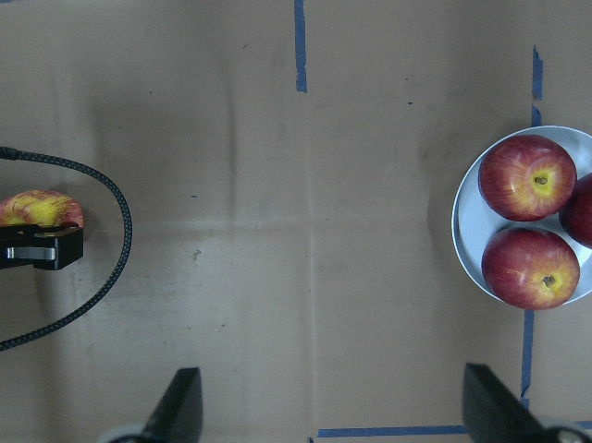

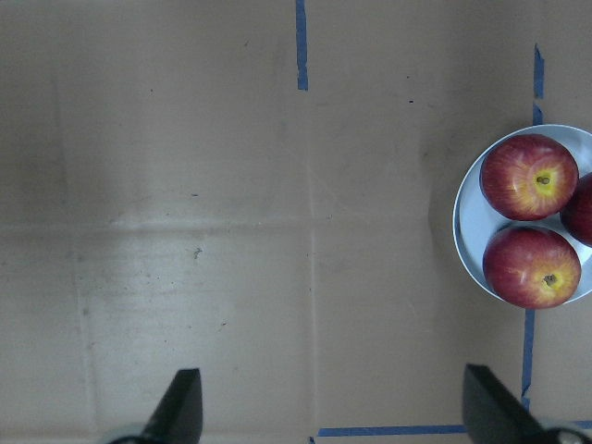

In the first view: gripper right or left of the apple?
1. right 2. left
2. left
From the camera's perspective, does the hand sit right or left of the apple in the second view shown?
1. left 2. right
1. left
